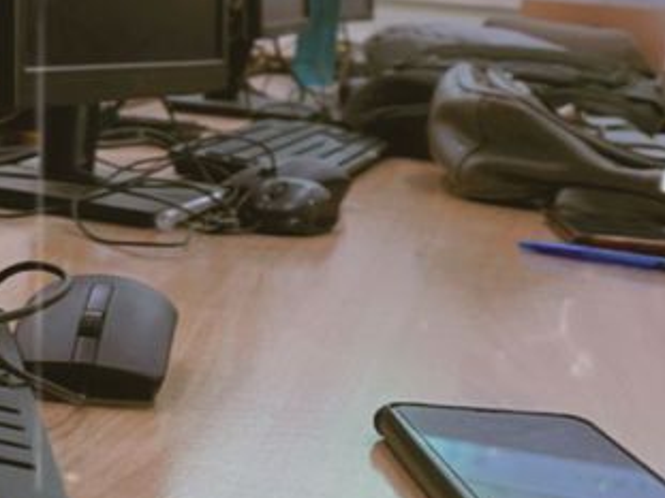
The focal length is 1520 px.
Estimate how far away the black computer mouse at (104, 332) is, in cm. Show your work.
Opposite edges: (12, 338), (175, 337)
True span ≈ 8.0 cm
Span in the image = √((175 − 12)² + (338 − 337)²) = 163 px
Depth = focal length × true span ÷ span in the image = 1520 × 8.0 ÷ 163 = 74.6 cm
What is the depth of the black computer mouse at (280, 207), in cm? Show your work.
Opposite edges: (232, 201), (340, 211)
True span ≈ 9.1 cm
Span in the image = √((340 − 232)² + (211 − 201)²) = 108 px
Depth = focal length × true span ÷ span in the image = 1520 × 9.1 ÷ 108 = 128.1 cm
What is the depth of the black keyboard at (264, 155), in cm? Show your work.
Opposite edges: (170, 151), (384, 151)
True span ≈ 23.1 cm
Span in the image = 384 − 170 = 214 px
Depth = focal length × true span ÷ span in the image = 1520 × 23.1 ÷ 214 = 164.1 cm
